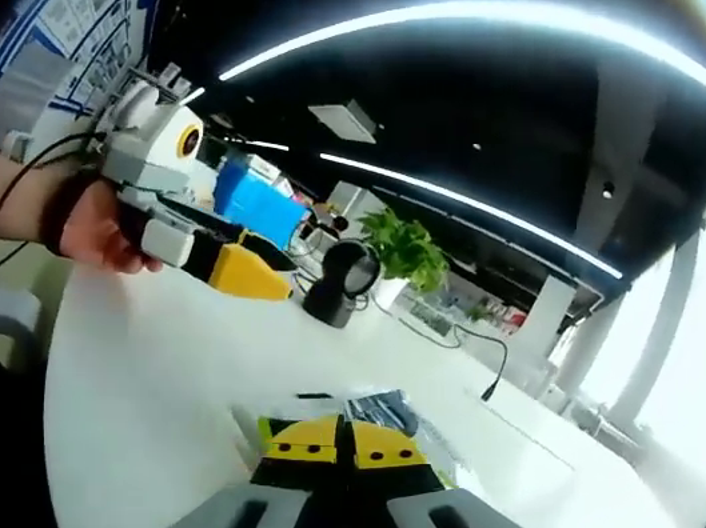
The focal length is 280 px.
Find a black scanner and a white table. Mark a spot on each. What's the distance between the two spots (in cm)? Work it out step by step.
Black scanner: pixel (339, 286), depth ≈ 42.7 cm
White table: pixel (142, 392), depth ≈ 11.2 cm
Offset in the image plane ≈ 10.4 cm
Depth offset = 42.7 − 11.2 = 31.5 cm
Total distance = √(offset in the image plane² + depth offset²) = √(10.4² + 31.5²) = 33.2 cm
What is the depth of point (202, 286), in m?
0.289
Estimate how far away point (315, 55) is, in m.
2.712
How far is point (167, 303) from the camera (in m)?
0.210
